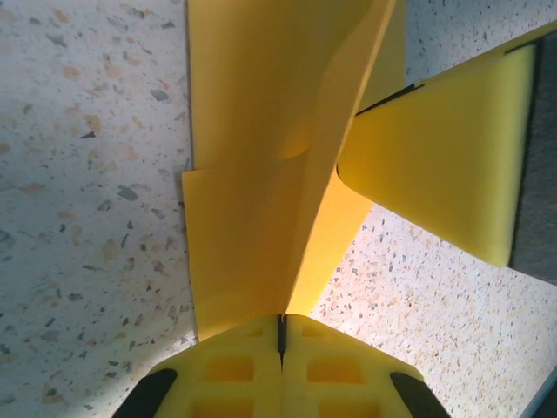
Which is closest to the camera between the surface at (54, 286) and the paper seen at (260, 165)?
The surface at (54, 286)
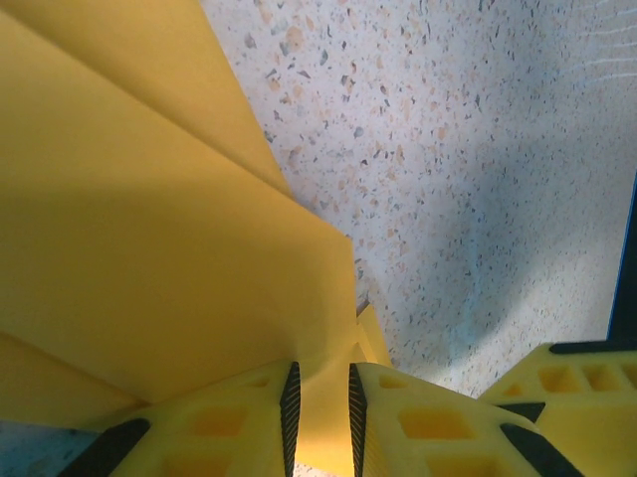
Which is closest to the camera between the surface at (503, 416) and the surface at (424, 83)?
The surface at (503, 416)
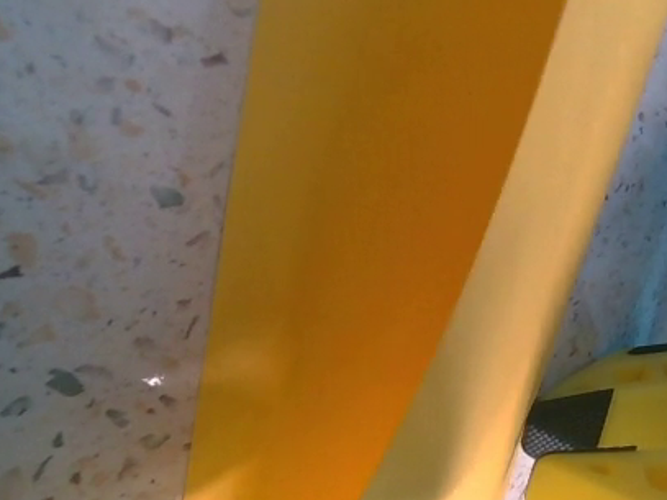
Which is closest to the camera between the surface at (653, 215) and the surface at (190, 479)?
The surface at (190, 479)
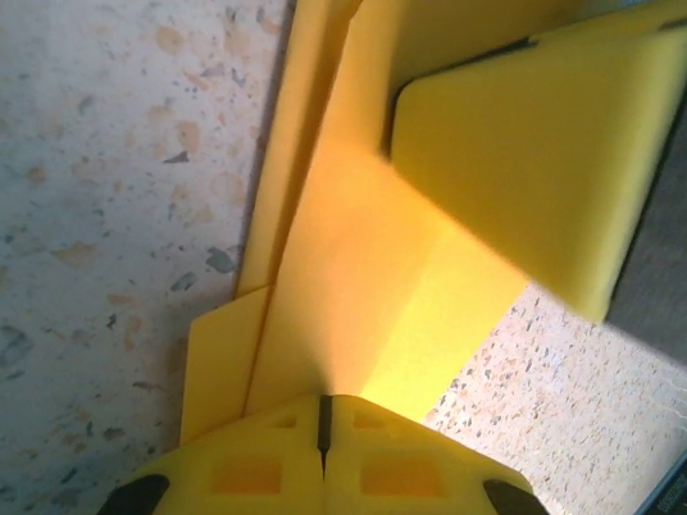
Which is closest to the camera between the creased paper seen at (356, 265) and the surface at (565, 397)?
The creased paper seen at (356, 265)
